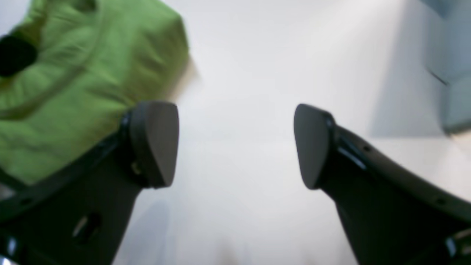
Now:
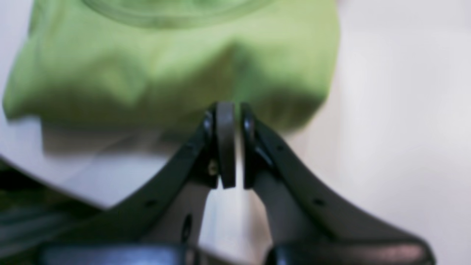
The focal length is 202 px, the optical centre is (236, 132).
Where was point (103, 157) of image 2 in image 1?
hidden
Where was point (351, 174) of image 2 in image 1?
[250, 242]
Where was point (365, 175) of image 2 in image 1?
[260, 243]
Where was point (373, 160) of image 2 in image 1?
[265, 232]
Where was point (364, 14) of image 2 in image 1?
[267, 128]
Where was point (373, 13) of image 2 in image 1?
[273, 128]
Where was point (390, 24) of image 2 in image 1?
[283, 136]
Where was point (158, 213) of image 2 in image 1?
on the gripper
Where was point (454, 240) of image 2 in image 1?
out of view
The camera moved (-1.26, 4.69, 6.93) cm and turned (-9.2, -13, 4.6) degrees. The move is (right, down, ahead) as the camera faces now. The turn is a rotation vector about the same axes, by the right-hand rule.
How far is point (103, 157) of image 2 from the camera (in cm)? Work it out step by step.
In image 1: hidden, so can't triangulate
Depth by eye: about 15.3 cm
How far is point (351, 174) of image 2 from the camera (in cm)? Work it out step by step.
In image 1: (250, 242)
Lens distortion: small
Without the rotation = (250, 242) rotated by (9.2, 13, -4.6) degrees = (302, 204)
Disparity in x = 302 - 351 = -49 px
Pixels from centre = 302 - 236 = 66 px
Depth = (focal length * move right - pixels from centre * move ahead) / disparity = (202 * (-1.26) - 66 * 6.93) / (-49) = (-254.52 - 457.38) / (-49) = -711.9 / (-49) = 14.5 cm
